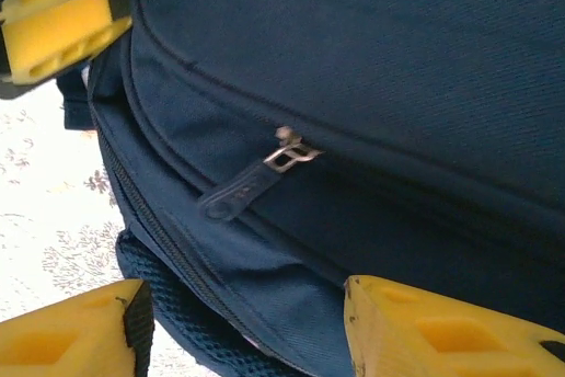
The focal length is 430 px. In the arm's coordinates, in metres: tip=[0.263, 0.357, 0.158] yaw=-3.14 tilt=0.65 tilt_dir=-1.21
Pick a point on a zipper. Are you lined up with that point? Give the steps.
Zipper: pixel (225, 201)
Spot straight below the gripper: (281, 269)
Gap right in the image ≈ -0.018 m
Gap up in the image ≈ 0.022 m
Image right, in the arm's axes = (cos(yaw), sin(yaw)) = (cos(-3.14), sin(-3.14)) = (-1.000, -0.002)
Image up, in the arm's axes = (-sin(yaw), cos(yaw)) = (0.002, -1.000)
Move = gap right × image right + gap up × image up = -0.018 × (-1.000, -0.002) + 0.022 × (0.002, -1.000) = (0.018, -0.022) m
Target = tip + move = (0.263, 0.357) + (0.018, -0.022) = (0.281, 0.335) m
Distance to move = √(0.018² + (-0.022)²) = 0.028 m
Lined up (within 0.02 m)? 0.028 ≥ 0.02, so no
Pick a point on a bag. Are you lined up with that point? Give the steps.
Bag: pixel (342, 93)
Spot straight below the gripper: (281, 269)
Gap right in the image ≈ 0.022 m
Gap up in the image ≈ 0.050 m
Image right, in the arm's axes = (cos(yaw), sin(yaw)) = (cos(-3.14), sin(-3.14)) = (-1.000, -0.002)
Image up, in the arm's axes = (-sin(yaw), cos(yaw)) = (0.002, -1.000)
Move = gap right × image right + gap up × image up = 0.022 × (-1.000, -0.002) + 0.050 × (0.002, -1.000) = (-0.022, -0.050) m
Target = tip + move = (0.263, 0.357) + (-0.022, -0.050) = (0.241, 0.307) m
Distance to move = √((-0.022)² + (-0.050)²) = 0.055 m
Lined up (within 0.02 m)? 0.055 ≥ 0.02, so no
